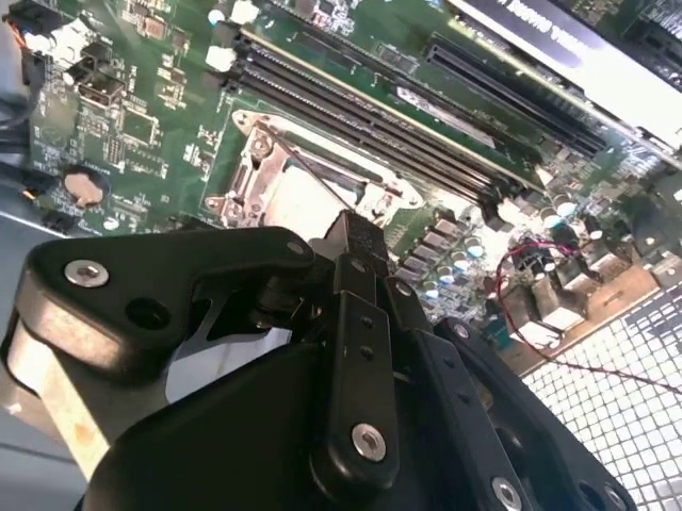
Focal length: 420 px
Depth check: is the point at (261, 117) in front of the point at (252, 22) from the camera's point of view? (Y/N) N
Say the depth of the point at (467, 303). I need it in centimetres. roughly 27.2 cm
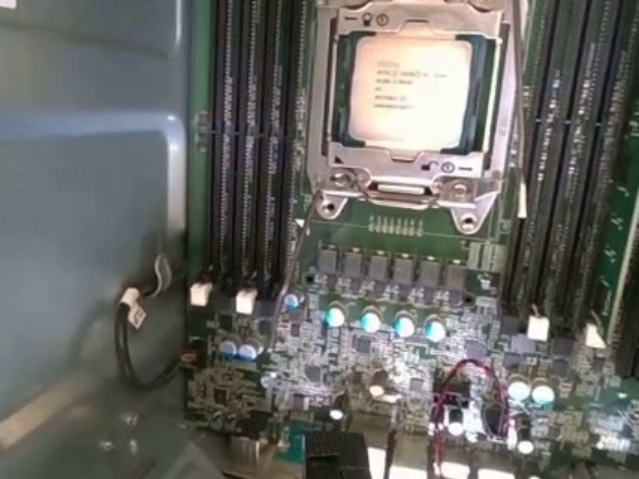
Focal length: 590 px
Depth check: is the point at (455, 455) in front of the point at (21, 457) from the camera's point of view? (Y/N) N
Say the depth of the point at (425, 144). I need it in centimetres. roughly 22.6 cm
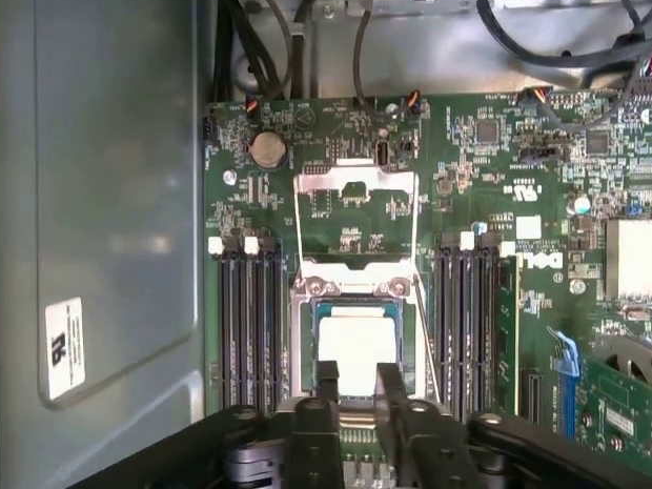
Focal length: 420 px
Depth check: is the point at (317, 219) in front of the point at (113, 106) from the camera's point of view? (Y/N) N
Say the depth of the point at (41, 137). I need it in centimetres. roughly 12.3 cm
